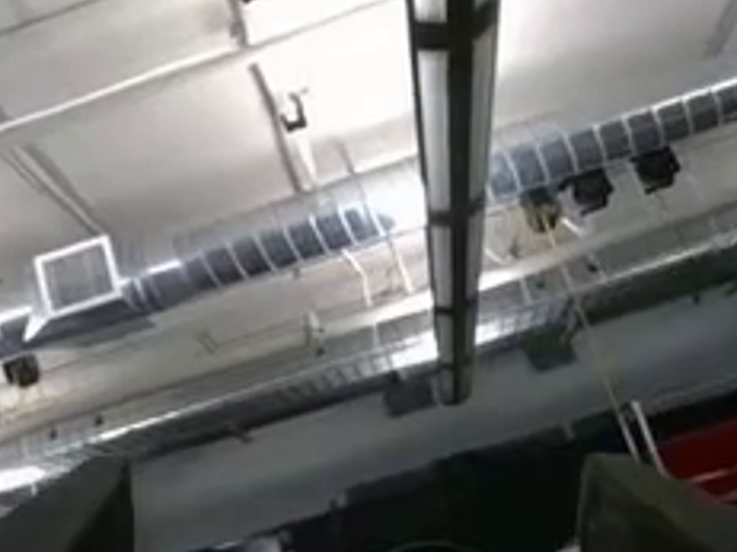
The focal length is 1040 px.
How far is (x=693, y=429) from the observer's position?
413.2 centimetres

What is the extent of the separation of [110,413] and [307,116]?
5.828ft

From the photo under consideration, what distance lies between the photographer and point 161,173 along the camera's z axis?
3327 millimetres

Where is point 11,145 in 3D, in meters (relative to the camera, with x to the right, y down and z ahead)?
(-1.034, -0.378, 2.880)

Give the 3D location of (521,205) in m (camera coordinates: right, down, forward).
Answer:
(0.551, -0.256, 3.894)

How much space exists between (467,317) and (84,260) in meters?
1.42

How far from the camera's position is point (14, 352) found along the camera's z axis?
3.59 m

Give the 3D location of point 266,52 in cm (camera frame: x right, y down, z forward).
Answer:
(-29.6, -63.0, 291.5)

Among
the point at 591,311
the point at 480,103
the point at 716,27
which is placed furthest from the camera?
the point at 591,311

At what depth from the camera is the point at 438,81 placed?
90.73 inches

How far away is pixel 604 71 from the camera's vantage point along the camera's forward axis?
3493mm

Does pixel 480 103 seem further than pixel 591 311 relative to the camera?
No

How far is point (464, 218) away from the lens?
3.05 meters

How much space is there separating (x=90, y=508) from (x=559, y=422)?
4.44m

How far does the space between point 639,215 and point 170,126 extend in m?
2.03

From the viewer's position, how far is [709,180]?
418.1 cm

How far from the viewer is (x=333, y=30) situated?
2.94 meters

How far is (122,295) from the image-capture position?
3514mm

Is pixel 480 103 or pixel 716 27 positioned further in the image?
pixel 716 27

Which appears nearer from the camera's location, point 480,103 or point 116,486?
point 116,486

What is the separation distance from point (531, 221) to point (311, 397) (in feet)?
3.92

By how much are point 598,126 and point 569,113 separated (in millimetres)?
115

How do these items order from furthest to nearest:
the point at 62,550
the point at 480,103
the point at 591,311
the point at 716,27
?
the point at 591,311 > the point at 716,27 > the point at 480,103 > the point at 62,550
